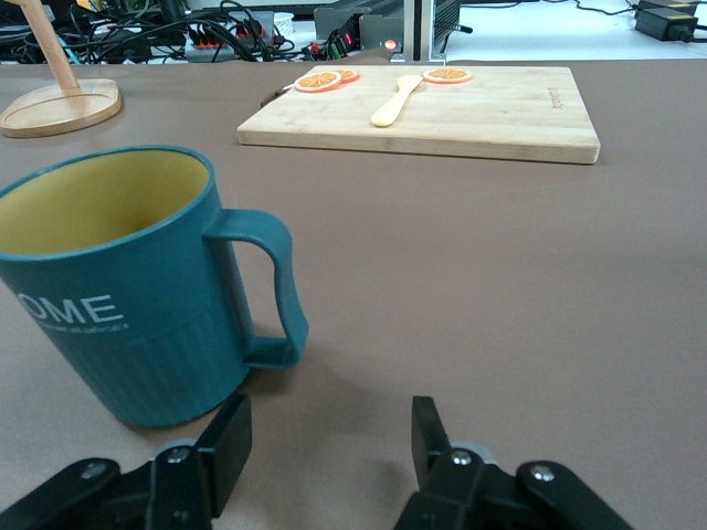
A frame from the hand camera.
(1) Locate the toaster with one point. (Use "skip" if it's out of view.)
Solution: skip
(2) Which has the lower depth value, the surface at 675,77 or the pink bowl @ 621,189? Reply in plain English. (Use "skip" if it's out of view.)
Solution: skip
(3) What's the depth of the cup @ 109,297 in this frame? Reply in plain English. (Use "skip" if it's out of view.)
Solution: In camera coordinates, the cup @ 109,297 has a depth of 137 mm.
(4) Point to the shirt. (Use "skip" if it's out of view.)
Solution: skip
